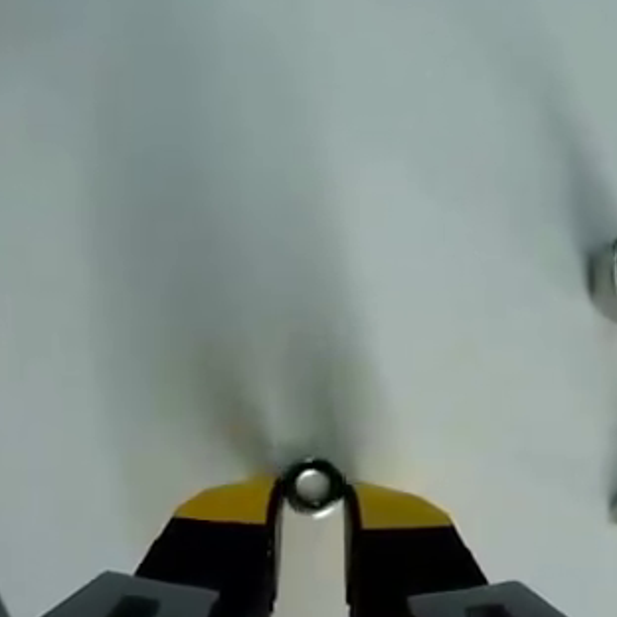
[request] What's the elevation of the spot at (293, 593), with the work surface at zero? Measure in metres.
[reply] approx. 0.000 meters
